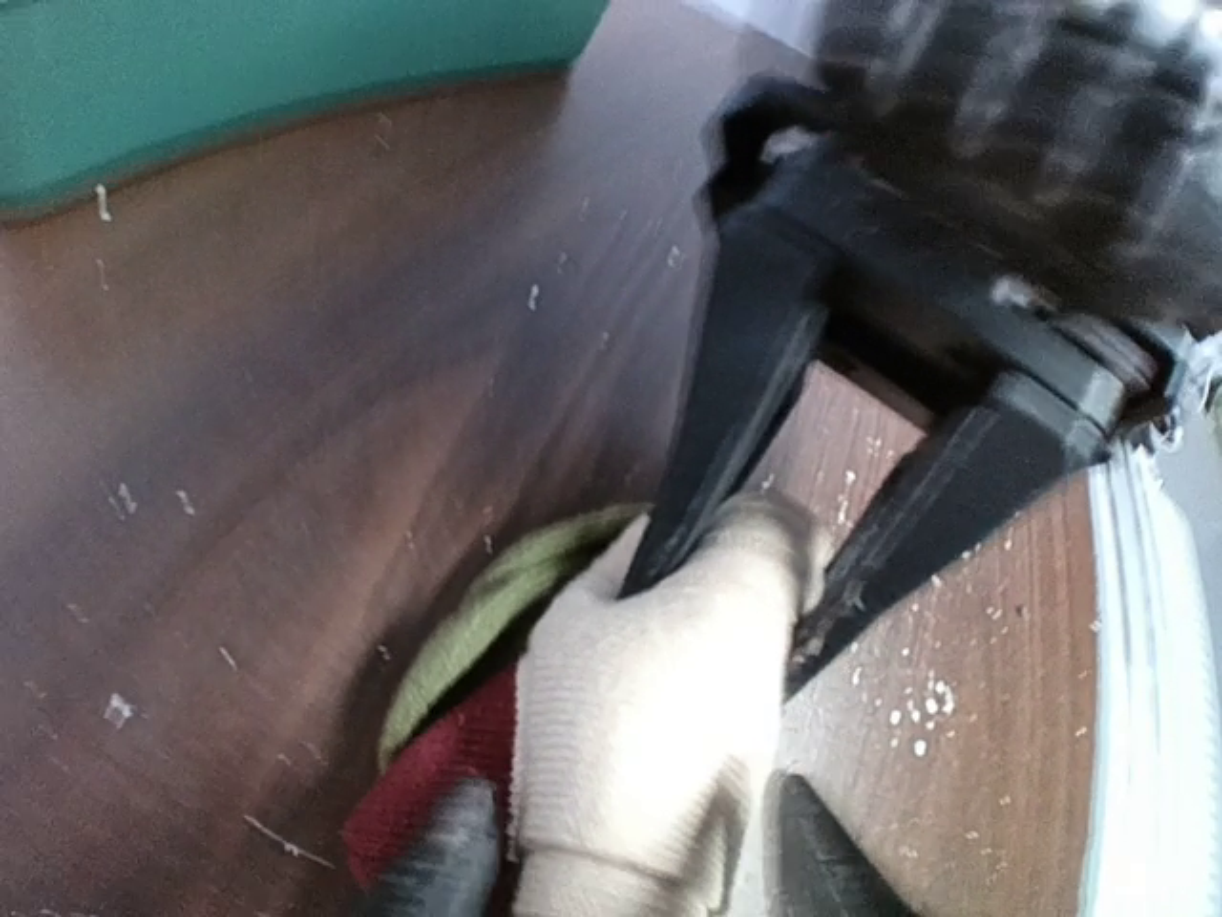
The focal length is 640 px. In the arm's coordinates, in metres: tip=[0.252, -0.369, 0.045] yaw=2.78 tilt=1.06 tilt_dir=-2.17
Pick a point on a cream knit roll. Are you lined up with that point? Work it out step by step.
Cream knit roll: at (648, 707)
Where the gripper would land, going straight down: (634, 804)
Error right in the image ≈ -0.001 m
Error up in the image ≈ 0.015 m
Image right, in the arm's axes = (cos(yaw), sin(yaw)) = (cos(2.78), sin(2.78)) = (-0.935, 0.354)
Image up, in the arm's axes = (-sin(yaw), cos(yaw)) = (-0.354, -0.935)
Move = error right · image right + error up · image up = -0.001 · (-0.935, 0.354) + 0.015 · (-0.354, -0.935) = (-0.004, -0.014) m
Target = tip + move = (0.252, -0.369) + (-0.004, -0.014) = (0.248, -0.383) m
Distance to move = √((-0.004)² + (-0.014)²) = 0.015 m
Lined up (within 0.02 m)? 0.015 < 0.02, so yes
